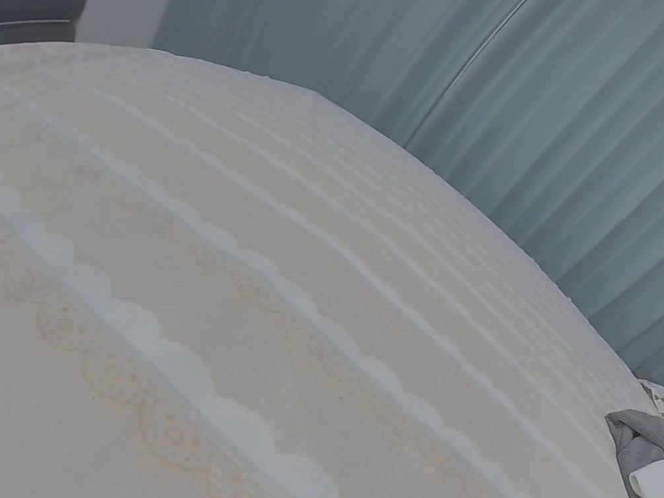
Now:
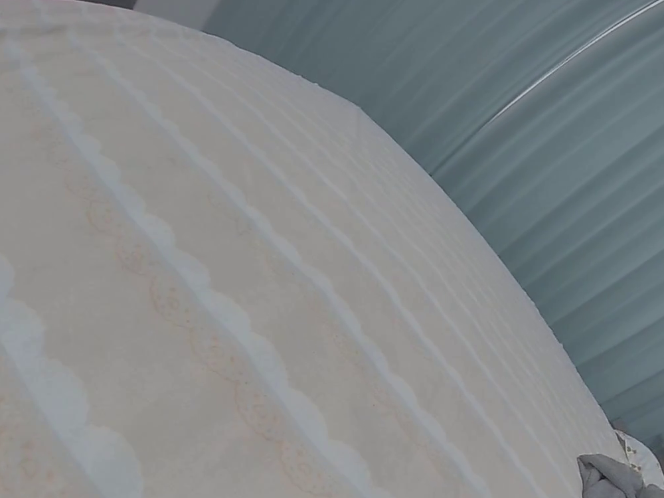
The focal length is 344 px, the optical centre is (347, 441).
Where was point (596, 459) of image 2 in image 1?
[626, 415]
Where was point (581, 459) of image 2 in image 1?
[610, 418]
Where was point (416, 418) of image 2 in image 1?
[399, 405]
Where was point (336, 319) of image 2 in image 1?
[282, 303]
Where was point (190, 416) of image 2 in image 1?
[81, 459]
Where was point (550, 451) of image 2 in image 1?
[574, 415]
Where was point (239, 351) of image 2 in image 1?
[146, 365]
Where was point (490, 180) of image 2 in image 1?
[465, 141]
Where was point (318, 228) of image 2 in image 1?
[259, 208]
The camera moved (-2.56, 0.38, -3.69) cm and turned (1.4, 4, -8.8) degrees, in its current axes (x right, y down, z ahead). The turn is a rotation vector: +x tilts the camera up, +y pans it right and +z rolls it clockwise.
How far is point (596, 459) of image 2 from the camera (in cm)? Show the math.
Match in image 1: (626, 415)
Lens distortion: too large to triangulate
Depth by eye ≈ 43.9 cm
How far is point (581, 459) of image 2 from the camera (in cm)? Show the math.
Match in image 1: (610, 418)
Lens distortion: too large to triangulate
Depth by eye ≈ 45.3 cm
